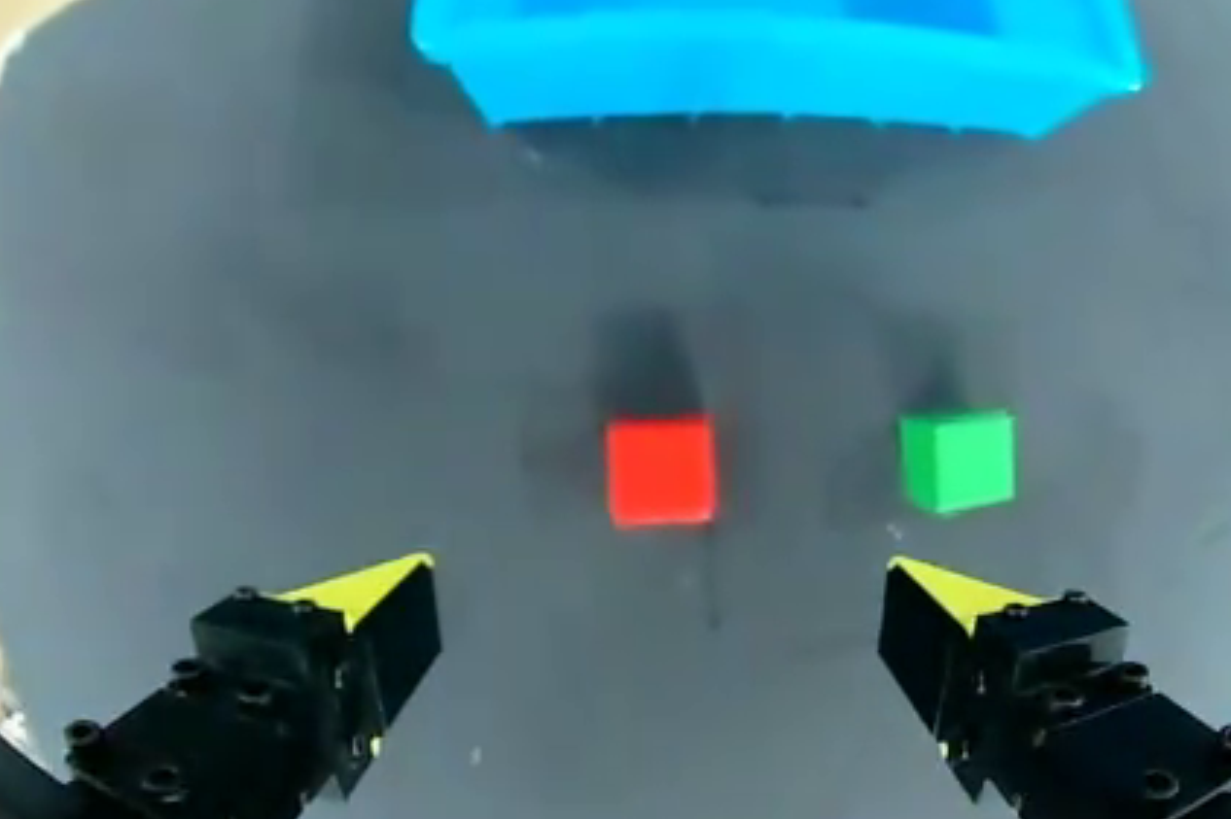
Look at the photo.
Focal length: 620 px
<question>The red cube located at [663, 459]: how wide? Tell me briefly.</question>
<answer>3.1 centimetres, roughly.</answer>
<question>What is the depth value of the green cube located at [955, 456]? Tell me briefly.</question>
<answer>17.9 centimetres, roughly.</answer>
